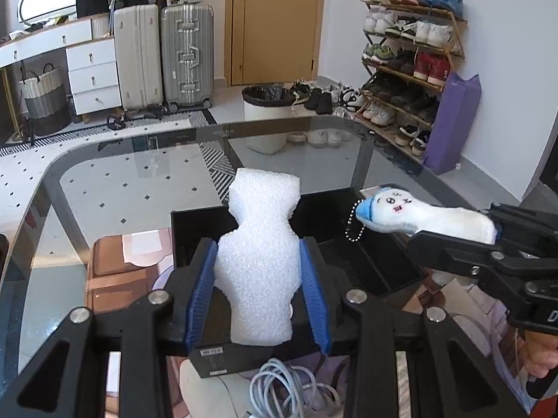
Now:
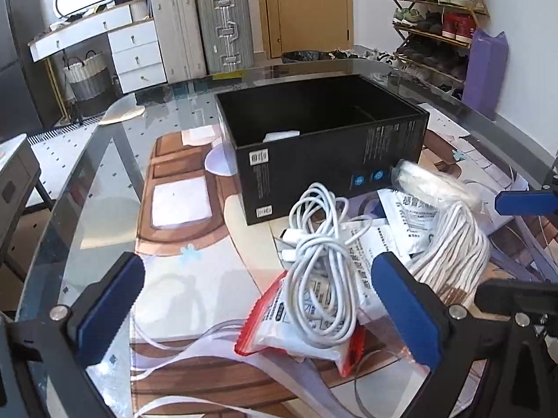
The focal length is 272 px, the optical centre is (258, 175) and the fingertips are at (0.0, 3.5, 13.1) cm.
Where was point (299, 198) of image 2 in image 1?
[258, 368]
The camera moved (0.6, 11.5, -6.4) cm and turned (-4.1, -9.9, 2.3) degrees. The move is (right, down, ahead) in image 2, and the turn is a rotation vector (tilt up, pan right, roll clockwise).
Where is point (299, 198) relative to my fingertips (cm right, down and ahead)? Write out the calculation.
In image 1: (258, 368)
Lens distortion: too large to triangulate
Estimated depth ≈ 21.7 cm
Right of the camera = (x - centre x) * depth / focal length = (299 - 258) * 21.7 / 272 = 3.3 cm
Down from the camera = (y - centre y) * depth / focal length = (198 - 175) * 21.7 / 272 = 1.8 cm
From the fingertips = (right, down, depth) - fingertips = (3.3, 1.8, 21.7) - (0.0, 3.5, 13.1) = (3.3, -1.7, 8.6) cm
Is that point where the fingertips would close? no
